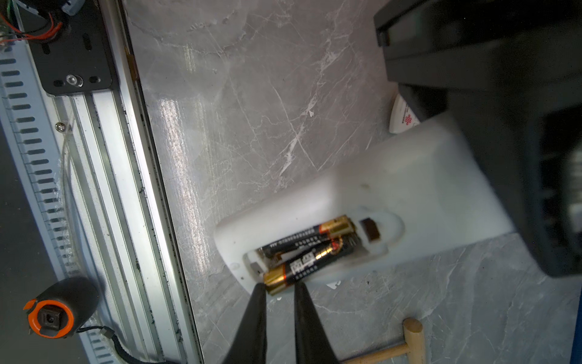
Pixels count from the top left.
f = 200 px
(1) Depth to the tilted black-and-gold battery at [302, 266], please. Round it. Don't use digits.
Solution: Nine centimetres.
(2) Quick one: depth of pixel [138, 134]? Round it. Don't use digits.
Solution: Twenty-four centimetres.
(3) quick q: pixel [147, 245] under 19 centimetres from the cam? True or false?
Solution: False.
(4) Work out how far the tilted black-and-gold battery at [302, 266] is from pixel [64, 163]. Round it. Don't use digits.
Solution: Thirty centimetres.
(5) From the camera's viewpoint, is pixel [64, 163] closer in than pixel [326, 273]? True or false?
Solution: False.
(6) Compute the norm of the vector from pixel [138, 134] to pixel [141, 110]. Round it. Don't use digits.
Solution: Three centimetres.
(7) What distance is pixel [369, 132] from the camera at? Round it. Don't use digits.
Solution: Twenty-eight centimetres.
